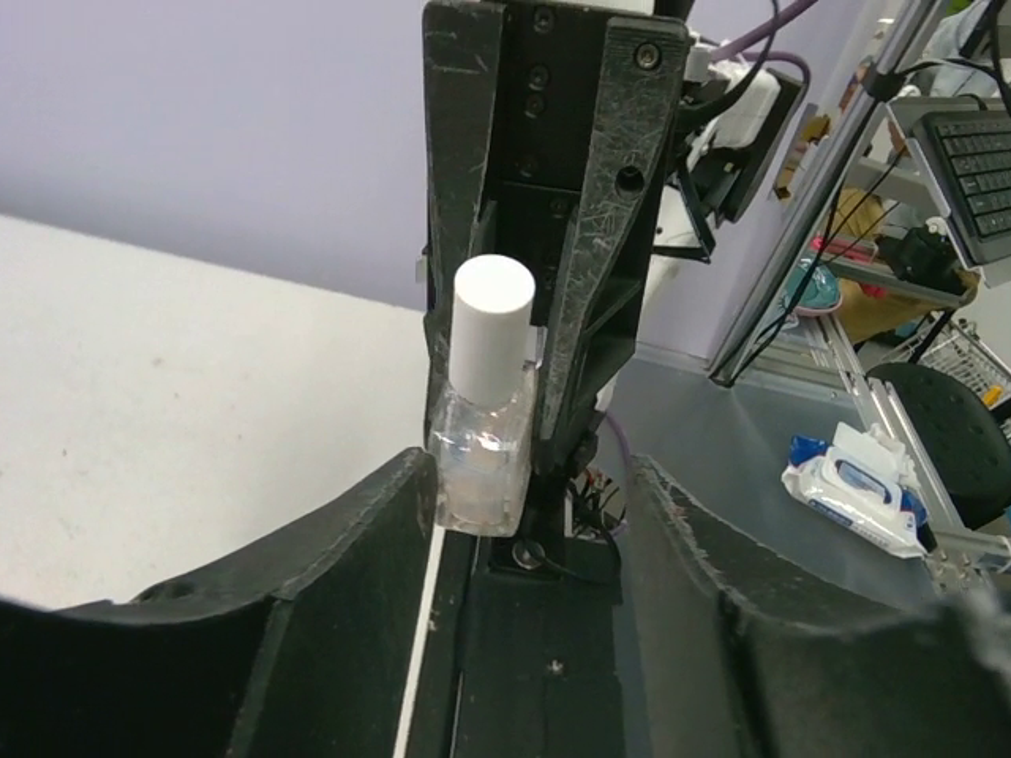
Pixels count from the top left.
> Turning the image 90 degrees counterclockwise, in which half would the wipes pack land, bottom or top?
top
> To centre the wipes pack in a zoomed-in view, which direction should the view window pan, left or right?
right
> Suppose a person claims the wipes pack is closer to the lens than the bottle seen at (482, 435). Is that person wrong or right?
wrong
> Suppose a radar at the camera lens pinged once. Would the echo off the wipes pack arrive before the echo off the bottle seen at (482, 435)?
no
